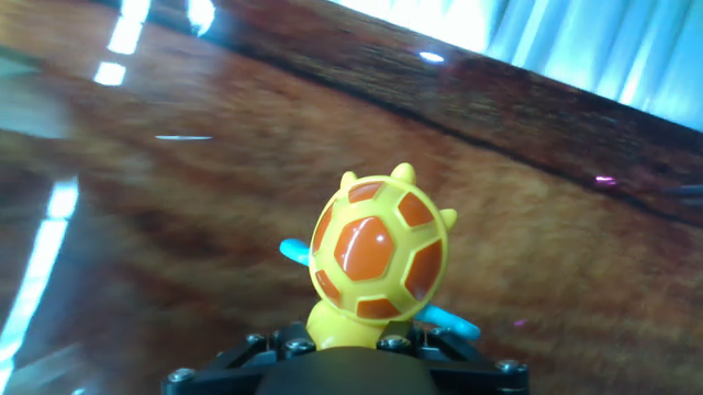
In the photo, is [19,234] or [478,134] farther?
[19,234]

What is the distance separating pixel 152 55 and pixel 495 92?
26.8cm

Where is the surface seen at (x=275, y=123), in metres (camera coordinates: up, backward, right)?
(0.054, -0.384, -0.062)

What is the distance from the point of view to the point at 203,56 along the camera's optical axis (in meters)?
0.39

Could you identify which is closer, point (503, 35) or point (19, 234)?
point (503, 35)

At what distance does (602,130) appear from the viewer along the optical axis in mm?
357

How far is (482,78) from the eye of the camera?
1.202ft

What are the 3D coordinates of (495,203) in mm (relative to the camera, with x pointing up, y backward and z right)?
(-8, -365, 104)

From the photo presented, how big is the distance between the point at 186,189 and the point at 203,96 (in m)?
0.07

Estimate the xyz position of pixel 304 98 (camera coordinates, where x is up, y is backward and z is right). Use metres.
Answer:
(0.073, -0.381, -0.038)

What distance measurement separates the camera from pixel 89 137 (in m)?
0.40

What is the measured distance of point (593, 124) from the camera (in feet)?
1.17

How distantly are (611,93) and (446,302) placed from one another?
192 millimetres

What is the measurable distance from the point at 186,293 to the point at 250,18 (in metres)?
0.22

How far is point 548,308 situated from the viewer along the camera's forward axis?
36.1 cm

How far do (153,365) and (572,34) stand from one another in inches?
16.02

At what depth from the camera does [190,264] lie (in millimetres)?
392

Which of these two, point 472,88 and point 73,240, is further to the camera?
point 73,240

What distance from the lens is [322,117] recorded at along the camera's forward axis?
1.245 ft

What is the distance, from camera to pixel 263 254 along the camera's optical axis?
0.39 m

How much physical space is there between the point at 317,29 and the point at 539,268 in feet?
0.80
